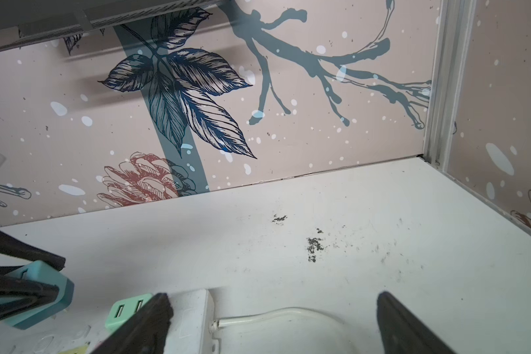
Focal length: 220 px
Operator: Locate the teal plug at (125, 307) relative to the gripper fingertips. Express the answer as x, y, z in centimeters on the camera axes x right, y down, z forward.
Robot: (-14.4, 7.1, 12.3)
